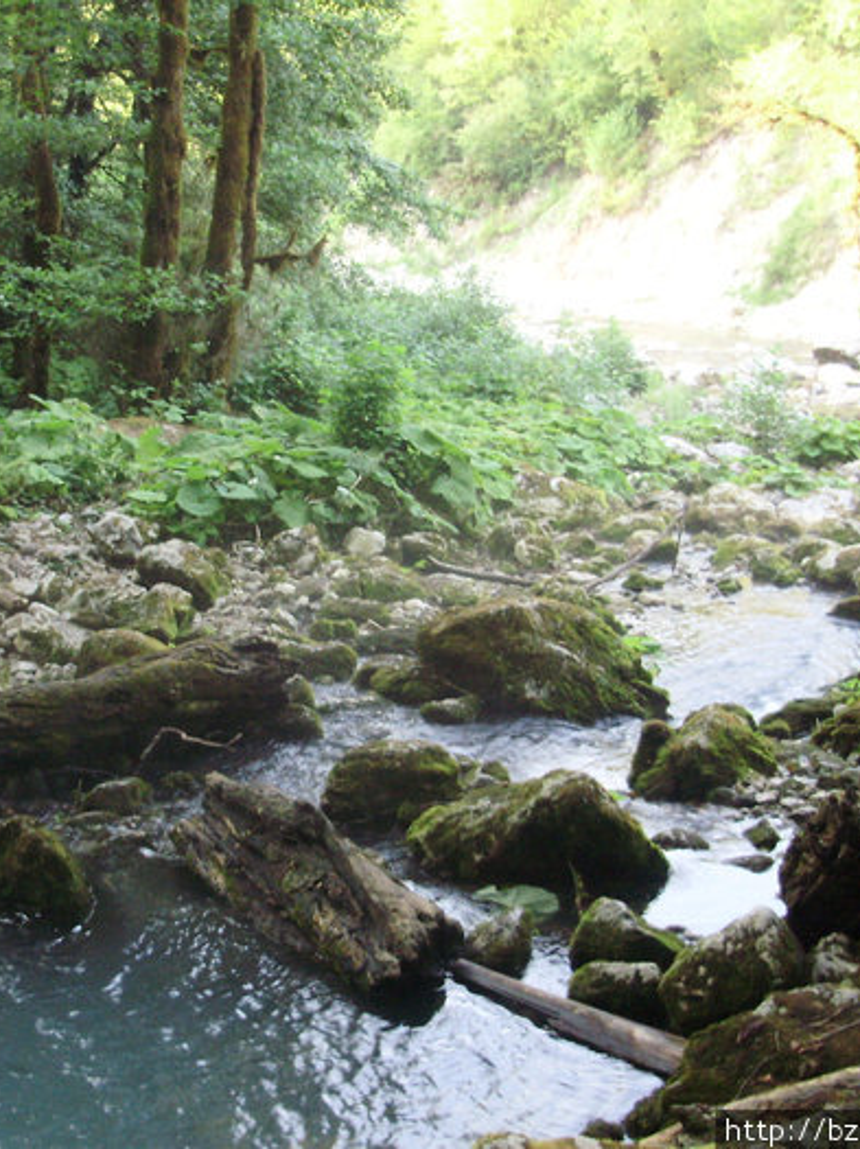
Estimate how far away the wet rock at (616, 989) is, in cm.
399.4
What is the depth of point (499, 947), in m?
4.348
